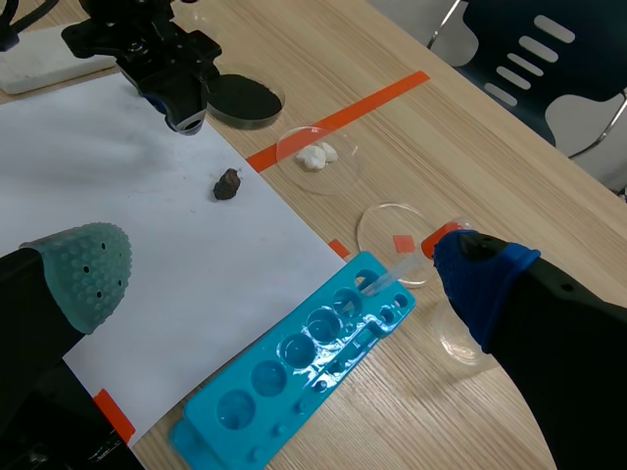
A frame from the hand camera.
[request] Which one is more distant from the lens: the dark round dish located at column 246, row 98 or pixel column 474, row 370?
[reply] The dark round dish located at column 246, row 98 is more distant.
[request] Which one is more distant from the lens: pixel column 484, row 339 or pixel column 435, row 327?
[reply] Pixel column 435, row 327 is more distant.
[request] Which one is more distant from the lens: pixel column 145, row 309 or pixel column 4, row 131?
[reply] Pixel column 4, row 131 is more distant.
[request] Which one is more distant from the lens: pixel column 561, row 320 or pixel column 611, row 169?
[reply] Pixel column 611, row 169 is more distant.
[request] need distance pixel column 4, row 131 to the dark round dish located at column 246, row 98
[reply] It comes to 21.5 centimeters.
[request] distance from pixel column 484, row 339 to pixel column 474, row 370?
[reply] My estimate is 25.9 centimeters.
